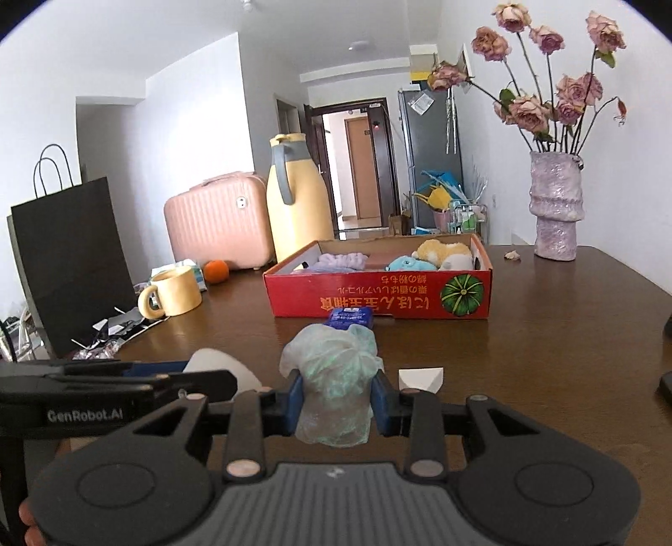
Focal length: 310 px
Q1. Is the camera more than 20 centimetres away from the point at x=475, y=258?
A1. yes

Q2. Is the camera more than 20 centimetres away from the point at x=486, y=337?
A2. yes

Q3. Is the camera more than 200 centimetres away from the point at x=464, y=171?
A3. yes

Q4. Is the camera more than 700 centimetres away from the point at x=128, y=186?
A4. no

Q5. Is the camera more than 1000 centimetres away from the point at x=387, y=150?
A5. no

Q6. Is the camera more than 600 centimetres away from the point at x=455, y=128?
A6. no

